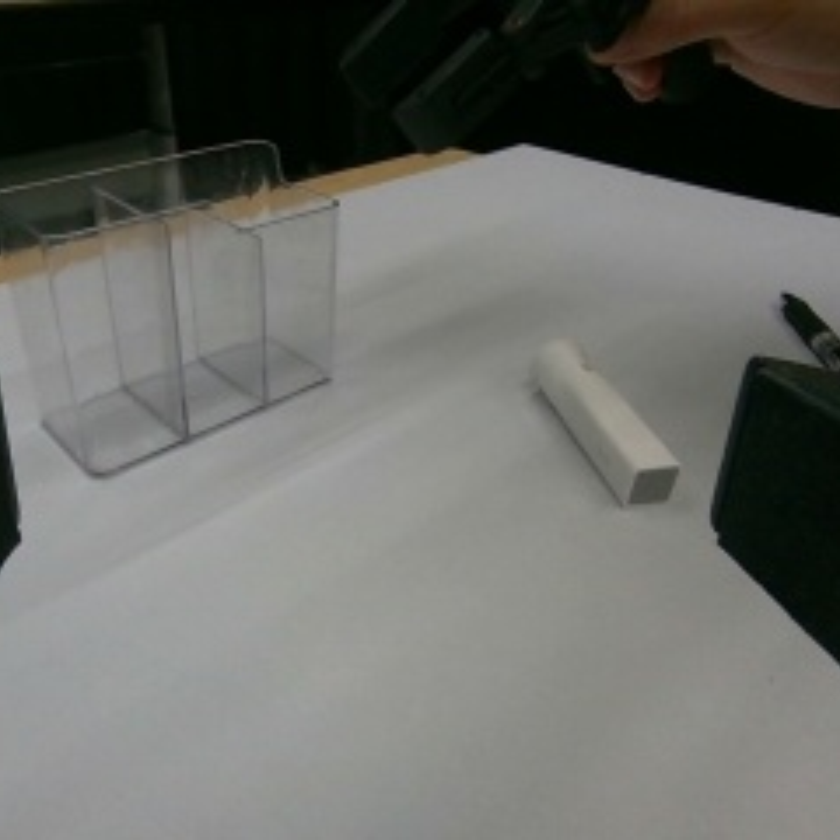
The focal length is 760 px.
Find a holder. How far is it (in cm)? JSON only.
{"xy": [169, 253], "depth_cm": 27.8}
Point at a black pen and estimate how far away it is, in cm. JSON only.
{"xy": [824, 341], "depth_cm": 38.0}
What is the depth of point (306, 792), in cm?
19.7
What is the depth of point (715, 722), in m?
0.213
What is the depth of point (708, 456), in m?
0.317
